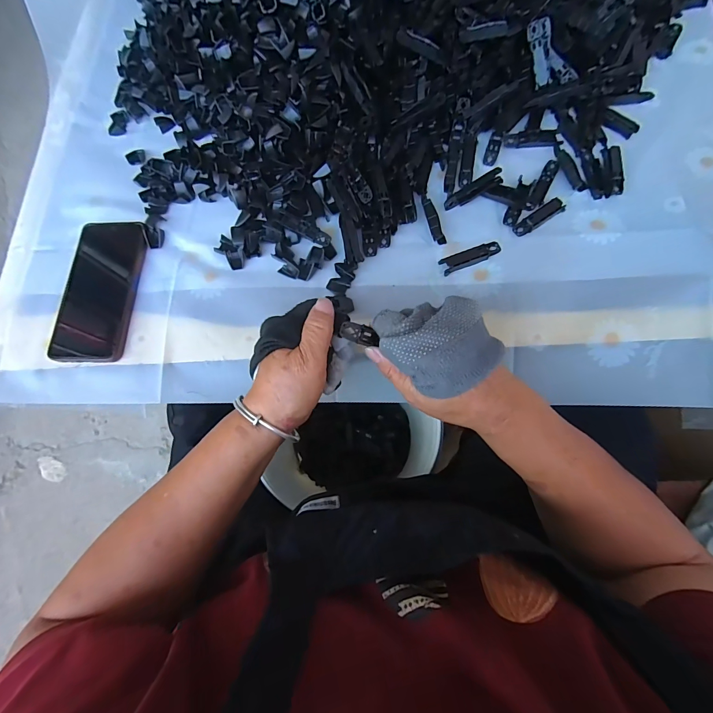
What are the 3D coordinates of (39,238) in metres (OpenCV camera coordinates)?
(-0.377, -0.141, 0.425)

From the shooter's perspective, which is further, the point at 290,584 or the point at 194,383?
the point at 194,383

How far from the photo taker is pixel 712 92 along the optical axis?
42.1 centimetres

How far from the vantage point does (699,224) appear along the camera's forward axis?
37.7 cm

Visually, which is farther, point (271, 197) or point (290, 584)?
point (271, 197)

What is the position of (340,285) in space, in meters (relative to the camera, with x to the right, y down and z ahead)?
(-0.018, -0.076, 0.382)

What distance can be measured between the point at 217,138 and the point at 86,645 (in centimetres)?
49.3

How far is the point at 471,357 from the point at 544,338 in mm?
136

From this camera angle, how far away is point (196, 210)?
42.6 cm

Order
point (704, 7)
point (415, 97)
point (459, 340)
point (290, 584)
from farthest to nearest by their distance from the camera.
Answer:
point (704, 7) → point (415, 97) → point (459, 340) → point (290, 584)

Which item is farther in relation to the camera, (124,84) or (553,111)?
(124,84)

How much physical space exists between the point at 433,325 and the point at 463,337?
0.090 ft

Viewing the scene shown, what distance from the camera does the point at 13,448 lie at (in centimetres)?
82.6

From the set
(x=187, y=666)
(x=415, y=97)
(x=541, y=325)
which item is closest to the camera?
(x=187, y=666)

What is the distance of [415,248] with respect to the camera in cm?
39.2

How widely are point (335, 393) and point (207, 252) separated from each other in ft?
0.712

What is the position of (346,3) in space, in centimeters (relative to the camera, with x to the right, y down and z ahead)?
(-1.1, -40.8, 41.3)

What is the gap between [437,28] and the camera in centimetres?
41.5

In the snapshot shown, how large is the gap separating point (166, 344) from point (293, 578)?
10.67 inches

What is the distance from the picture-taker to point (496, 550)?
0.252 m

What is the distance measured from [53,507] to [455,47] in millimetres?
1117

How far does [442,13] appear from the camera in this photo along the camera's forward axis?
414 millimetres

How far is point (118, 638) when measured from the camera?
0.659ft
